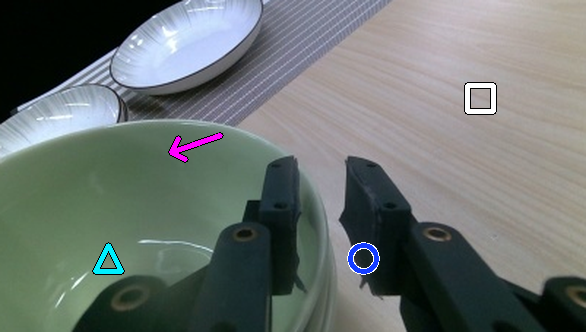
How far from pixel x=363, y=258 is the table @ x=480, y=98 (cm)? 19.4
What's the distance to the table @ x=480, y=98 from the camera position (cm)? 22.2
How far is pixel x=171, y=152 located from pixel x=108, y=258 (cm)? 7.0
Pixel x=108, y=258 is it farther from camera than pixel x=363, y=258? yes
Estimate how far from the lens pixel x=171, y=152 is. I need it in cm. 17.4
